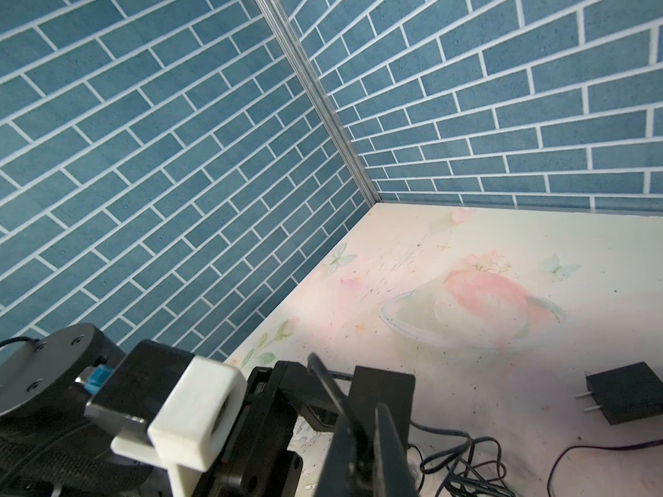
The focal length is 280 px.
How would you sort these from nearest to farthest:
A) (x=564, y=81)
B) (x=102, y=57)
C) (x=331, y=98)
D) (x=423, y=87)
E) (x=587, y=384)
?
(x=587, y=384) < (x=564, y=81) < (x=423, y=87) < (x=102, y=57) < (x=331, y=98)

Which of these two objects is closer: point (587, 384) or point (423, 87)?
point (587, 384)

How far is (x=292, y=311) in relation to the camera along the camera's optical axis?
26.42 inches

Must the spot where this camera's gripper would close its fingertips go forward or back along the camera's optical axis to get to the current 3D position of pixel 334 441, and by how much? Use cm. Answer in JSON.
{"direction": "back", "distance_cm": 1.7}

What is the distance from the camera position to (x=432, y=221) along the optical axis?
0.612 metres

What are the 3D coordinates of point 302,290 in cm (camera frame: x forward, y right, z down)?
(71.9, -7.0, 10.2)

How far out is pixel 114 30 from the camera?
1.865 feet

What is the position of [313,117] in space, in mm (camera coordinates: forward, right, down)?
(776, -44, -328)

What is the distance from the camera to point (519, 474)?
0.784 ft

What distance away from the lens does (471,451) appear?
27.2 centimetres

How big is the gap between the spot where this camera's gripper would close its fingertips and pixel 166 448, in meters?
0.069

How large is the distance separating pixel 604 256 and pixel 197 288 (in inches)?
30.30

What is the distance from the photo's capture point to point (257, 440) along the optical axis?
0.537 ft

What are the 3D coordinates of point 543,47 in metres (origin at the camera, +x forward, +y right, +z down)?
(0.346, 0.276, -0.246)

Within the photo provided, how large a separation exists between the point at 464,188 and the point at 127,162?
69.6cm

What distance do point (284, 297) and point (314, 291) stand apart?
0.527 ft

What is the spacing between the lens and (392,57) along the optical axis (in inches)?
20.99

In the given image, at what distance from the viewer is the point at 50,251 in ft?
1.868

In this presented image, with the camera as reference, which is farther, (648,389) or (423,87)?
(423,87)

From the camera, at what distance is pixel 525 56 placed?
368mm

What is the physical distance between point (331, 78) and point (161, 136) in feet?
1.301

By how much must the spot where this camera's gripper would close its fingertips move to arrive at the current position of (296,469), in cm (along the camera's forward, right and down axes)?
(10.3, -3.3, 9.1)

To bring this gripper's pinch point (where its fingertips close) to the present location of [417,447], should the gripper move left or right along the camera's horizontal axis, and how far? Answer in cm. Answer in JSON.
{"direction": "right", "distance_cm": 9.1}

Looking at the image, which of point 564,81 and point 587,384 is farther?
point 564,81

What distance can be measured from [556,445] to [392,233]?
0.482 metres

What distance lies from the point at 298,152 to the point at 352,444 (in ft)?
2.483

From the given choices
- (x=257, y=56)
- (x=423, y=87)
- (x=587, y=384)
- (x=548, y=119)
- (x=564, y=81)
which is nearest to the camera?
(x=587, y=384)
